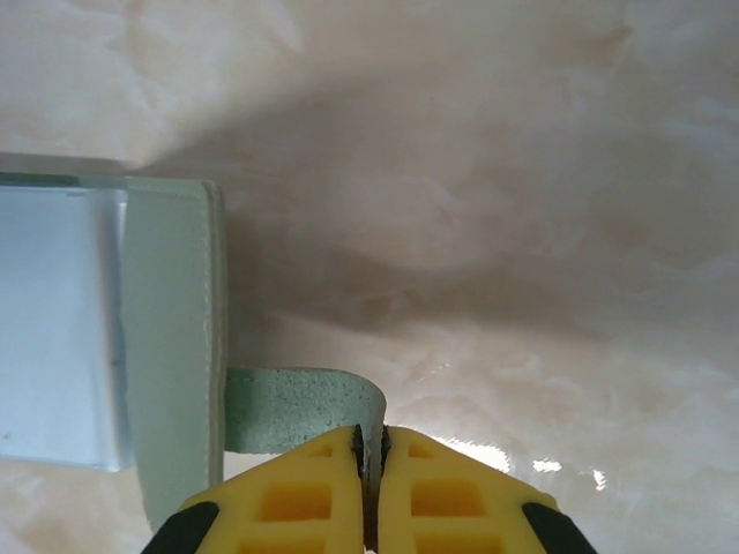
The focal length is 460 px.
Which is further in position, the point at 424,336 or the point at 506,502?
the point at 424,336

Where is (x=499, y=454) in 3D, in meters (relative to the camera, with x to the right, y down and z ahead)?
(0.039, 0.052, 0.136)

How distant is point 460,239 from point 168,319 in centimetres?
8.2

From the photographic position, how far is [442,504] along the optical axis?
71 millimetres

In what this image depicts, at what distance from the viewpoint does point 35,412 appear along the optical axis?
5.81 inches

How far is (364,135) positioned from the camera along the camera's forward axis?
0.129 metres

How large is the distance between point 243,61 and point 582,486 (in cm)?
16.0

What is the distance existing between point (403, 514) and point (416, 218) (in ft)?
0.281

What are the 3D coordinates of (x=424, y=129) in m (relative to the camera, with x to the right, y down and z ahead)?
(0.015, -0.042, 0.125)

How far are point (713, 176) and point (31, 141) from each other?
20.6 centimetres

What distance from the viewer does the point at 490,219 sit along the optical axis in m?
0.125

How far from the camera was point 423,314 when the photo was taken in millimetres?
134

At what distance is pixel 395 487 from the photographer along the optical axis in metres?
0.067

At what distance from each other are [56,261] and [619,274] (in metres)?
0.164

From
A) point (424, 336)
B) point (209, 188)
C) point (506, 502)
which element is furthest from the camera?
point (424, 336)

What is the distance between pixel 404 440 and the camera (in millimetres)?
83

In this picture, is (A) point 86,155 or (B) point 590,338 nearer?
(B) point 590,338

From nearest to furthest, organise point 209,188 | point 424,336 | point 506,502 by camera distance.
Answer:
point 506,502
point 209,188
point 424,336

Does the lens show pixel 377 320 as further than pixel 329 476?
Yes

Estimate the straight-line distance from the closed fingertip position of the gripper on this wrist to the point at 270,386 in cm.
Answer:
4.1

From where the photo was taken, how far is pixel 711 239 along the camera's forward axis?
11.4cm

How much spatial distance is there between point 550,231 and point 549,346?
0.106 ft

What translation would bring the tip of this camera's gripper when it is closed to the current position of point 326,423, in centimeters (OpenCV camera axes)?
(-1.2, 0.1, 2.5)

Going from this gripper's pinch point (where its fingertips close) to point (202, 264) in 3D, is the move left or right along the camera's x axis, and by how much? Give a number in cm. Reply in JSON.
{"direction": "left", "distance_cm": 4.2}

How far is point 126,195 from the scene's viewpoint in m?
0.121

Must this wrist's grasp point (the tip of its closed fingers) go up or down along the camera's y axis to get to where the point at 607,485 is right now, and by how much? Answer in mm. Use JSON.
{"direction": "down", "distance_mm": 24}

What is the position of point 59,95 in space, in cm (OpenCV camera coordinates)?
(-10.2, -6.2, 14.8)
